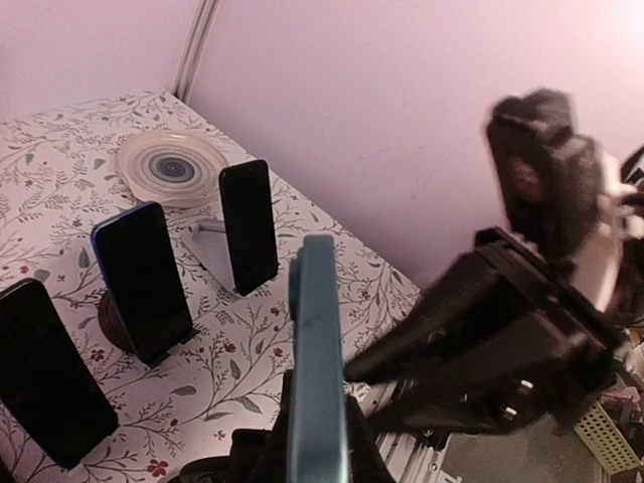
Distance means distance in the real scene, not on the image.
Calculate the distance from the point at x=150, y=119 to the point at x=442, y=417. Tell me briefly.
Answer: 26.4 inches or so.
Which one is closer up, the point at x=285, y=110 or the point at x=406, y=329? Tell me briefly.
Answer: It's the point at x=406, y=329.
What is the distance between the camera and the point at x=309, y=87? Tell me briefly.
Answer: Looks like 23.3 inches.
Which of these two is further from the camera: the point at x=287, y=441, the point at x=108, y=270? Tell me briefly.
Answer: I'd go with the point at x=108, y=270.
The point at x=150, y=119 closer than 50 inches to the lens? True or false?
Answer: True
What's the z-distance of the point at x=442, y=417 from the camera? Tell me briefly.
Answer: Maybe 4.9 inches.
